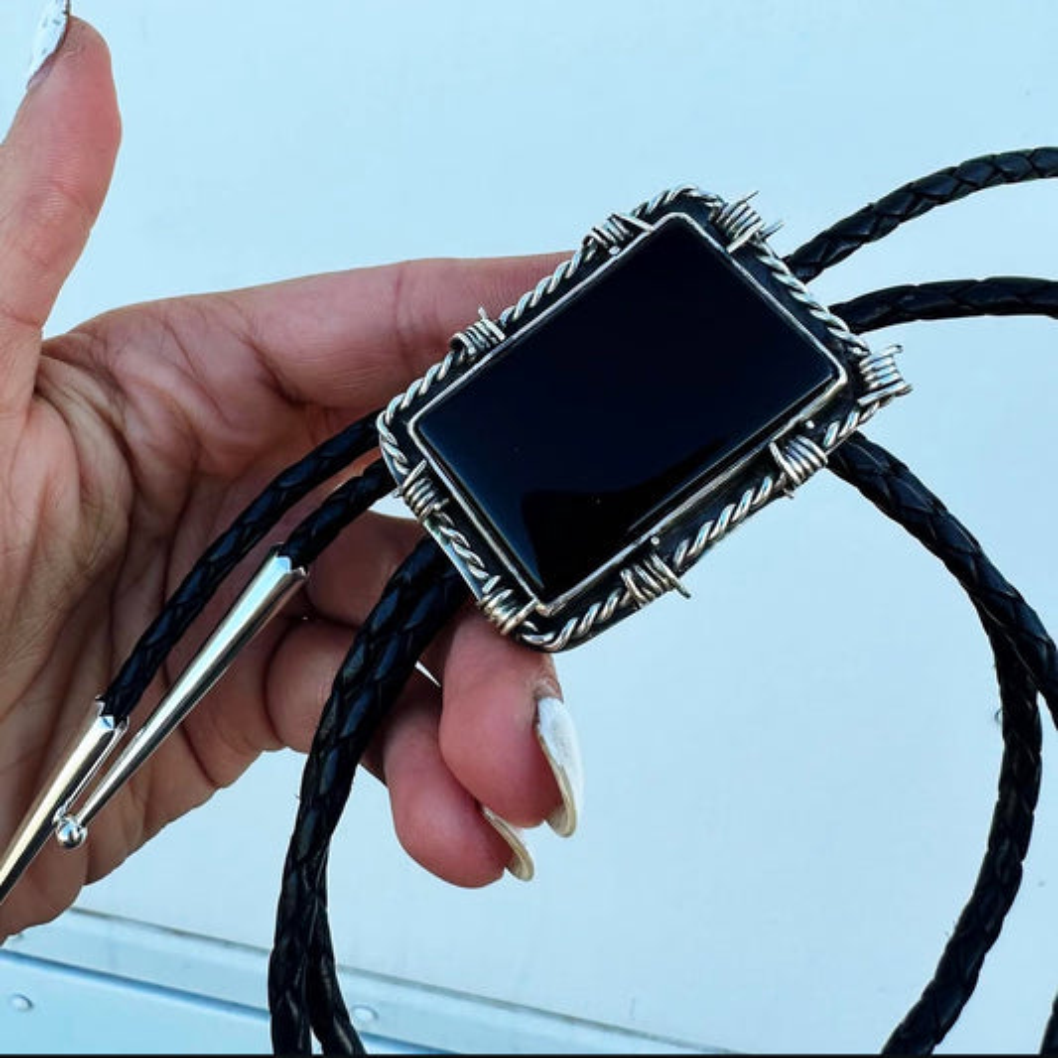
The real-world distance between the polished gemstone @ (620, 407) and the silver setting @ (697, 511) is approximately 1.7 centimeters.
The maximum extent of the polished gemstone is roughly 4.7 centimeters.
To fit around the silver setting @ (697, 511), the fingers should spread 4.0 centimeters.
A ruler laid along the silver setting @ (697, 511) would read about 5.8 centimeters.
